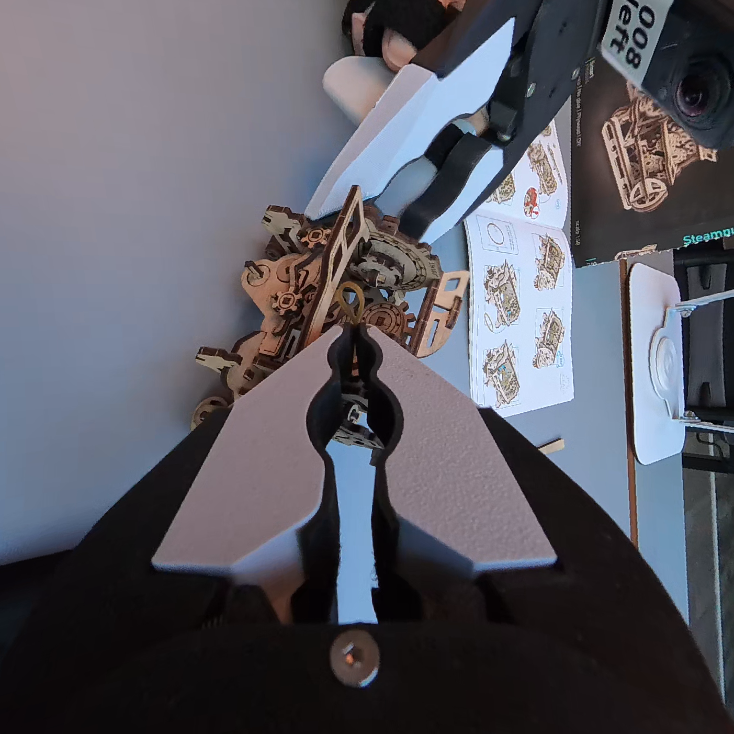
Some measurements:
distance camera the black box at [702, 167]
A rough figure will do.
roughly 0.31 meters

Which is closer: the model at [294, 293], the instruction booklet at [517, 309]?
the model

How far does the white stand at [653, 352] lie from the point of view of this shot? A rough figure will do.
roughly 0.49 meters

